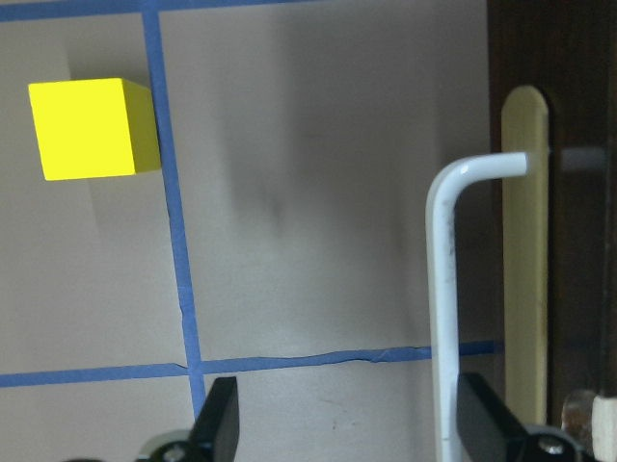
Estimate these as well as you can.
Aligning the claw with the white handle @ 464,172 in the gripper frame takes 3.7 cm right and 7.8 cm up.
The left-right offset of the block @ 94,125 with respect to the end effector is 12.9 cm left.
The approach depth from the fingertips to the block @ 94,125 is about 9.0 cm.
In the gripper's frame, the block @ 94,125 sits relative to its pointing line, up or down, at 10.5 cm up.
